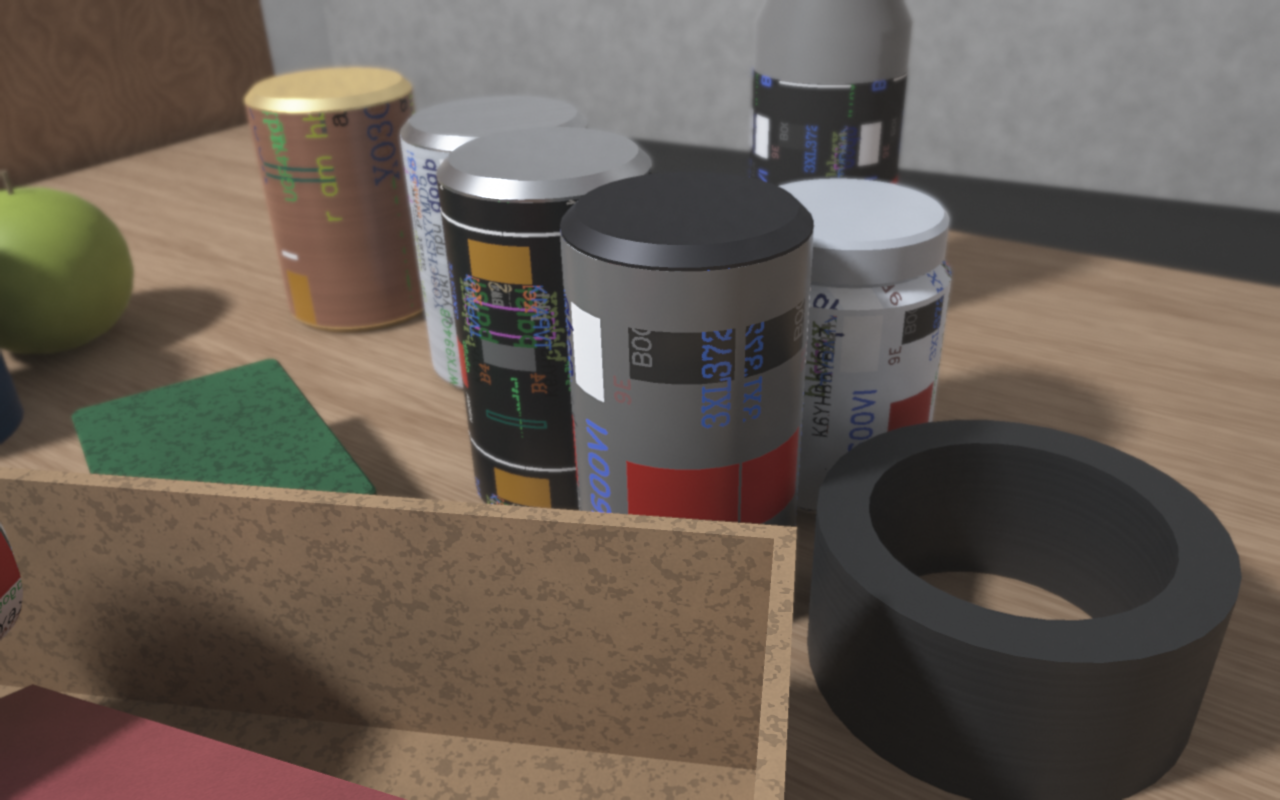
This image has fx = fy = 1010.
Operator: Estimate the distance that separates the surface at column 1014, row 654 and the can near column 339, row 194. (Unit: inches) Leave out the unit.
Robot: 13.6
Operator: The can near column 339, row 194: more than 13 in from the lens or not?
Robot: Yes
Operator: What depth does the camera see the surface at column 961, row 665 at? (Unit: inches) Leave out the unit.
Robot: 9.0
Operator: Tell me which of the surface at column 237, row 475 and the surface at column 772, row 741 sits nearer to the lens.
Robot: surface at column 772, row 741
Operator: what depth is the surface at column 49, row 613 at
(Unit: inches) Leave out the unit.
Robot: 10.5
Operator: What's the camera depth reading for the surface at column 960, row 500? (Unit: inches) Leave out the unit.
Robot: 12.1
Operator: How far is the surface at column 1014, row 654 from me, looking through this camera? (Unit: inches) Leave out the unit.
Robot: 8.7
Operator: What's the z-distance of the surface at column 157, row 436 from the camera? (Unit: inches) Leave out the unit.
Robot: 13.3
